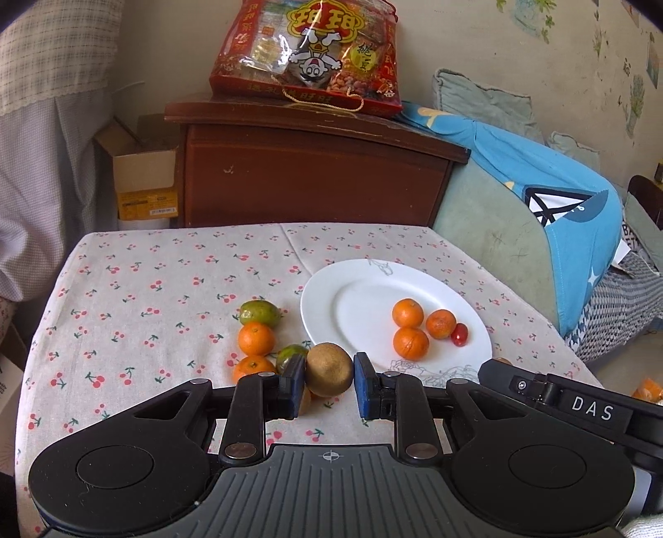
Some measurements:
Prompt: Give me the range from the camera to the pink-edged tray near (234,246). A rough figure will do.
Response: no pink-edged tray in view

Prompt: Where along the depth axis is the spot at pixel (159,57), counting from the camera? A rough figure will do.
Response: 52 centimetres

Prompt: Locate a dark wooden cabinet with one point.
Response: (307,178)

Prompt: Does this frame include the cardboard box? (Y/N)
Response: Y

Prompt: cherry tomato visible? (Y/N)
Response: Y

